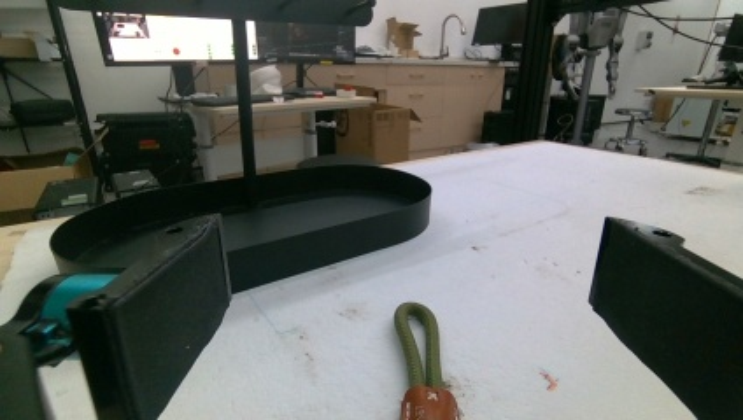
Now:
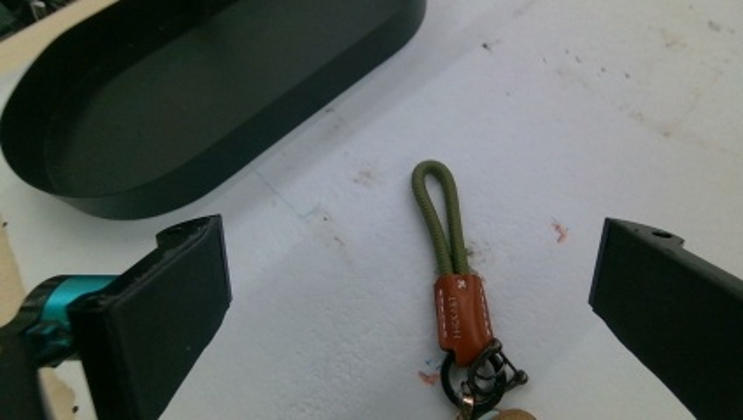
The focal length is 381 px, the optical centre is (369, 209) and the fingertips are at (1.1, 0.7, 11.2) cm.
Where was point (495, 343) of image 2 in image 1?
out of view
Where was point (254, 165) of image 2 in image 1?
[251, 292]
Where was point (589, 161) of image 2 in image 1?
[574, 328]
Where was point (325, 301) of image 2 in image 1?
[271, 408]
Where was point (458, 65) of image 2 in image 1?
[450, 255]
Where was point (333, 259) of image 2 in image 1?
[297, 371]
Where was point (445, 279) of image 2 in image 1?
[415, 390]
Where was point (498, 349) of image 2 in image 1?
out of view
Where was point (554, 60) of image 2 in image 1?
[534, 262]
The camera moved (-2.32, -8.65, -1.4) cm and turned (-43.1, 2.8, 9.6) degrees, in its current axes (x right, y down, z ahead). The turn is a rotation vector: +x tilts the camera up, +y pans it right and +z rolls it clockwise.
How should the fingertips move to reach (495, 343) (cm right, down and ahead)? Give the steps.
In image 1: out of view, so can't triangulate
Estimated depth ≈ 15.6 cm
Right of the camera = (x - centre x) · depth / focal length = (495 - 369) · 15.6 / 381 = 5.2 cm
Down from the camera = (y - centre y) · depth / focal length = (343 - 209) · 15.6 / 381 = 5.5 cm
Offset = (right, down, depth) - fingertips = (5.2, 5.5, 15.6) - (1.1, 0.7, 11.2) = (4.1, 4.8, 4.4) cm
Is that point where the fingertips would close? no
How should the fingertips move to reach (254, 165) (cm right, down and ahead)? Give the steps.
In image 1: (251, 292)
Lens distortion: small
Corrected for the turn = (251, 292) rotated by (43.1, -2.8, -9.6) degrees = (205, 8)
Shift in y = 8 - 165 = -157 px
Pixels from centre = 8 - 209 = -201 px
Depth = (focal length · move down - pixels from centre · move ahead) / shift = (381 · (-8.65) - (-201) · (-1.4)) / (-157) = (-3295.65 - 281.4) / (-157) = -3577.05 / (-157) = 22.8 cm
Right of the camera = (x - centre x) · depth / focal length = (254 - 369) · 22.8 / 381 = -6.9 cm
Down from the camera = (y - centre y) · depth / focal length = (165 - 209) · 22.8 / 381 = -2.6 cm
Offset = (right, down, depth) - fingertips = (-6.9, -2.6, 22.8) - (1.1, 0.7, 11.2) = (-8.0, -3.3, 11.6) cm
Is that point where the fingertips would close? no
